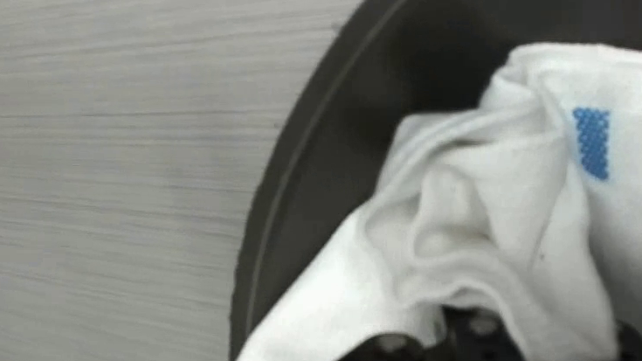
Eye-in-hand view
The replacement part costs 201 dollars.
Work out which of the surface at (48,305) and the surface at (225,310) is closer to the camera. surface at (225,310)
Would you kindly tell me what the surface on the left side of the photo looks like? It is a pale grey surface with fine, wood-like lines.
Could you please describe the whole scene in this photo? A crumpled white cloth with a small blue patch lies over a dark, round-edged object. The left side of the view shows a pale grey surface with fine lines, and the picture is slightly blurry.
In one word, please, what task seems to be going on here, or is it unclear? Unclear.
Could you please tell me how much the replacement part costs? The replacement part costs 201 dollars.
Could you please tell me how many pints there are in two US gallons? There are 16 US pints in two US gallons.
